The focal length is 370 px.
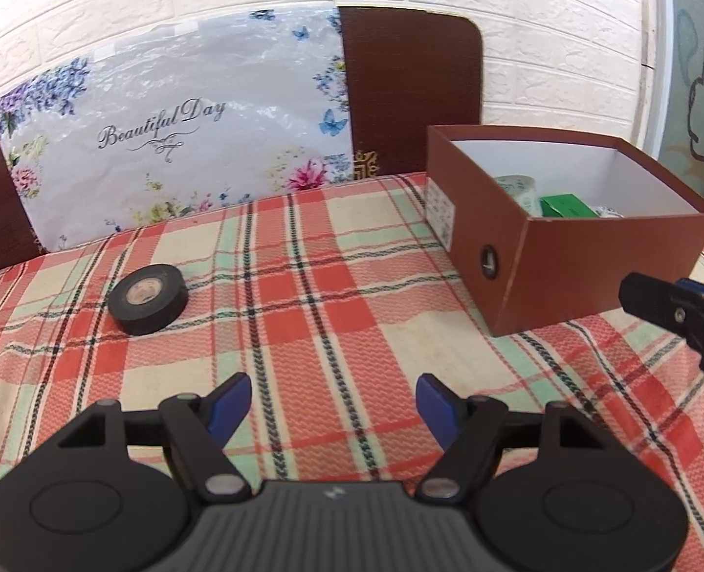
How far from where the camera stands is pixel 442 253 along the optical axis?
0.346 metres

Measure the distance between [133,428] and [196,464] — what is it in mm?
31

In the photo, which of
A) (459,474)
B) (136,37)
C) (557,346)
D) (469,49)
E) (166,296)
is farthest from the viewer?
(469,49)

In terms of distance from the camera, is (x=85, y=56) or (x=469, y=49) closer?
(x=85, y=56)

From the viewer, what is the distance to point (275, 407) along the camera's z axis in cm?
21.5

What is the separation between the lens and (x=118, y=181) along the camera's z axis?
15.39 inches

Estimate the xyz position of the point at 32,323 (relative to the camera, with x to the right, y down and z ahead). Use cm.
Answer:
(-32.7, 3.7, 26.5)

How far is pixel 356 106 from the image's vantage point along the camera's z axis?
1.419 ft

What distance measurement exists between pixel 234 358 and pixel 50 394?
171mm

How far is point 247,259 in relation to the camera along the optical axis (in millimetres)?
340

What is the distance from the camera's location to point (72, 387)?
22.1 cm

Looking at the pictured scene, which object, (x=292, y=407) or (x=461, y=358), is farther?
(x=461, y=358)

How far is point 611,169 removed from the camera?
1.230 feet

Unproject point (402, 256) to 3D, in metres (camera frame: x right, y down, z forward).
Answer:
(0.047, -0.028, 0.339)

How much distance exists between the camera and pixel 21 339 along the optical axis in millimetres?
248

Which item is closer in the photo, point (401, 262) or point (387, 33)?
point (401, 262)

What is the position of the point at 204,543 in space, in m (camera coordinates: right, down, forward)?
(-0.022, 0.040, 0.042)

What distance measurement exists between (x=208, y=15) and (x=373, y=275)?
0.369 meters

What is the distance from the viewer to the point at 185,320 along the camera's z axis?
0.915ft

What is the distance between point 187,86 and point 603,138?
1.681 ft

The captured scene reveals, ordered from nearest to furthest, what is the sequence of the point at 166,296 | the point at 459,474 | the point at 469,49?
the point at 459,474 → the point at 166,296 → the point at 469,49

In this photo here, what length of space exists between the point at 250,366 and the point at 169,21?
16.21 inches

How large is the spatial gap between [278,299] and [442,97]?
370 mm
